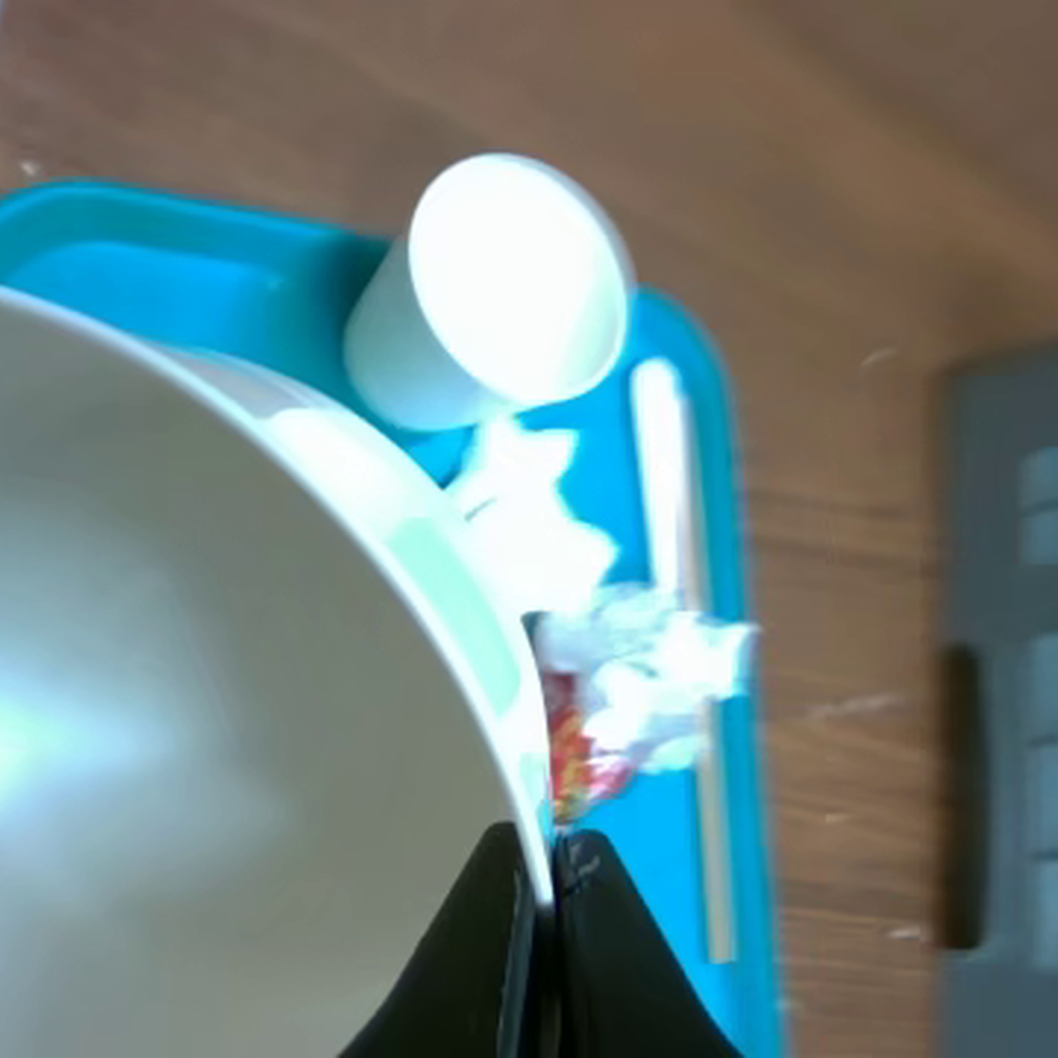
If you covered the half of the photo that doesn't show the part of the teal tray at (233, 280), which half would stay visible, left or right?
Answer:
left
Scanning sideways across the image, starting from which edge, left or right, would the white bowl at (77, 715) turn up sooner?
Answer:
left
